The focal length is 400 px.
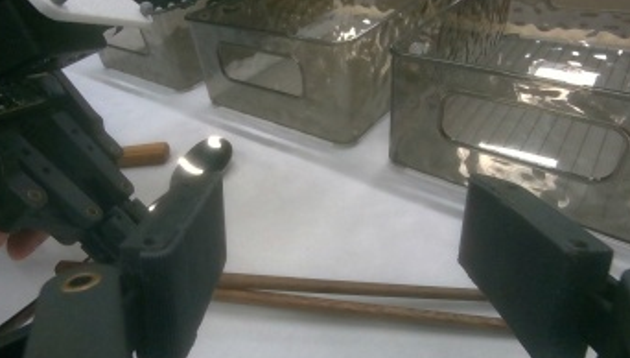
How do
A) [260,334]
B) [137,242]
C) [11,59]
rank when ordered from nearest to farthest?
[137,242], [11,59], [260,334]

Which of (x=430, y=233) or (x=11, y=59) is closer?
(x=11, y=59)

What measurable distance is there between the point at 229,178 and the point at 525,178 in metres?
0.179

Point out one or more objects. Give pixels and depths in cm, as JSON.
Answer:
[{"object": "wooden handle", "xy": [144, 155], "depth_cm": 28.5}, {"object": "chopsticks", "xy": [360, 288], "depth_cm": 19.1}]

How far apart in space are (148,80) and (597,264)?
0.417m

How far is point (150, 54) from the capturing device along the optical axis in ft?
1.228

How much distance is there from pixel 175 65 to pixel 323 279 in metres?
0.262

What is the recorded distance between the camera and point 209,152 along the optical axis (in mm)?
269

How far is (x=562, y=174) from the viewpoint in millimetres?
198

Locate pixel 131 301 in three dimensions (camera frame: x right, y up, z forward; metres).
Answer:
(-0.030, -0.020, 0.065)

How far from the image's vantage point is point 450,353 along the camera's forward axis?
16.6 centimetres

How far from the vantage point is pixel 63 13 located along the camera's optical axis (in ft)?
0.451

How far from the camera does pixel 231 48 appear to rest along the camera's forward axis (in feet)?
0.979

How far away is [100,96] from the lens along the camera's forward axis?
1.275ft

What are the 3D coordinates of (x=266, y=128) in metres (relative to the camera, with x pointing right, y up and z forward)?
(-0.039, 0.040, 0.315)

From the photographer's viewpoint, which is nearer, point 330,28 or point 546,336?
point 546,336

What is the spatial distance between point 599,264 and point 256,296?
0.148 m

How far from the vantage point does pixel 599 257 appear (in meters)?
0.068
